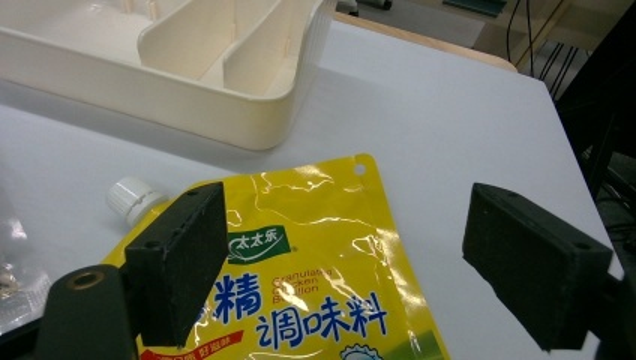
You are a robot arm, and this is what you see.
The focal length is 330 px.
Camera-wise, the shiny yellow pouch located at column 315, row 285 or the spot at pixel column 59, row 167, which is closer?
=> The shiny yellow pouch located at column 315, row 285 is closer to the camera.
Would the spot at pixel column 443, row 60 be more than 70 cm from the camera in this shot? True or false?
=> False
